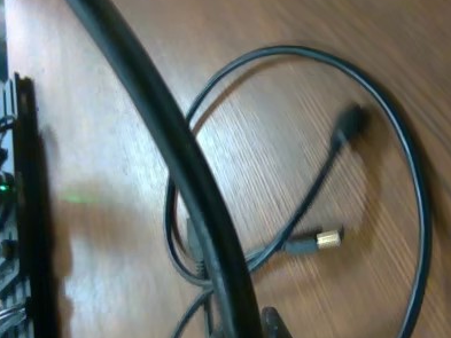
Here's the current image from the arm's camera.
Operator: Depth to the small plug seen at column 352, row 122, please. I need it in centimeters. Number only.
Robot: 20.3
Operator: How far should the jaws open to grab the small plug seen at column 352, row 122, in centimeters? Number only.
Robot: 1.6
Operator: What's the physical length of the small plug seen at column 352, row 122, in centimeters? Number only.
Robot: 2.4
